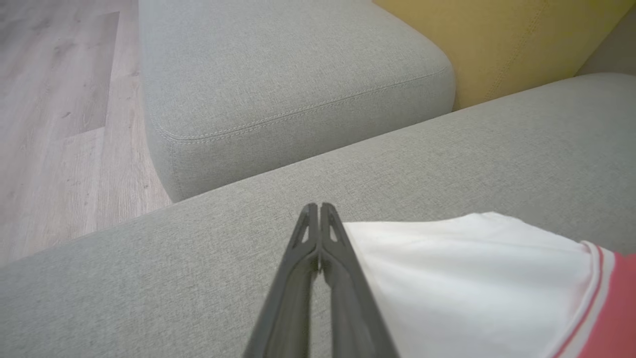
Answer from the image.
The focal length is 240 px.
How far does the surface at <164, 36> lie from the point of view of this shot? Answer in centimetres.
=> approx. 44.2 cm
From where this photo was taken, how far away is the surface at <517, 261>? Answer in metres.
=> approx. 0.170 m
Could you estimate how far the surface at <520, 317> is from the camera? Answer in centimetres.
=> approx. 15.3 cm
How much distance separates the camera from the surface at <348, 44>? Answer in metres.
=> approx. 0.412 m
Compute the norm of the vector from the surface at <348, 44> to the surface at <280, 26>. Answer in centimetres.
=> approx. 12.9 cm
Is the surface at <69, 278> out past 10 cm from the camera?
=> yes
